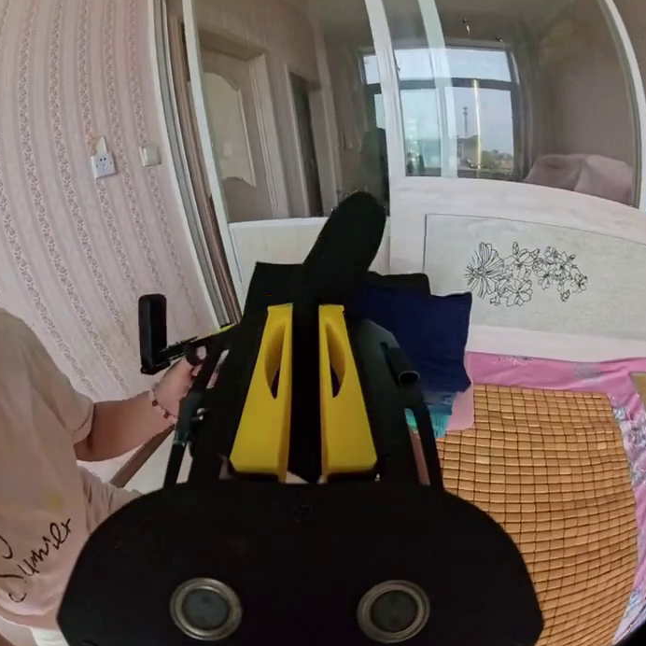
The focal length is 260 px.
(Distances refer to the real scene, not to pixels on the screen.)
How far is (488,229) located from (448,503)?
0.865 meters

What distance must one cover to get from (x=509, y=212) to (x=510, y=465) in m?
0.681

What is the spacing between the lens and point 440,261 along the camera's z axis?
788 millimetres

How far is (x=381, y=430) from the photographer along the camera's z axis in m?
0.069

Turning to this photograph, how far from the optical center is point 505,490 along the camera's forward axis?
40.6 centimetres

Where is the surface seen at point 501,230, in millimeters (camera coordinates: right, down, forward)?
(554, -273, 677)

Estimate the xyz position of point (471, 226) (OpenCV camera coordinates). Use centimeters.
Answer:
(46.0, -28.6, 70.5)

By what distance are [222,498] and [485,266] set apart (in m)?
0.905

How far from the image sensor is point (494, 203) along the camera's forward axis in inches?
25.70

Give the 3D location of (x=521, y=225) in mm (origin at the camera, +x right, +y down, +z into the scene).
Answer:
(614, -284, 648)

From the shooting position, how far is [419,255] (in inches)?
31.62

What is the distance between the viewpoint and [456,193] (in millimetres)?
681

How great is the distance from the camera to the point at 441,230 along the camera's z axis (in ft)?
2.442

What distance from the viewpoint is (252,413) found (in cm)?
7.1

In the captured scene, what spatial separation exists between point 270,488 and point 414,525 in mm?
31

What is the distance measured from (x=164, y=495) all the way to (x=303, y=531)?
0.102 feet

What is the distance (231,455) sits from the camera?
61mm
